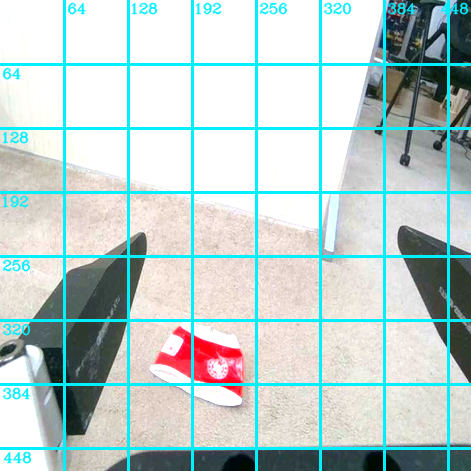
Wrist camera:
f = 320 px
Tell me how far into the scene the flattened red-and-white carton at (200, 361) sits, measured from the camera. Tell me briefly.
Depth: 58.3 cm.

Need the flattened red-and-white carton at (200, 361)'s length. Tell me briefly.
Maybe 15.6 cm.

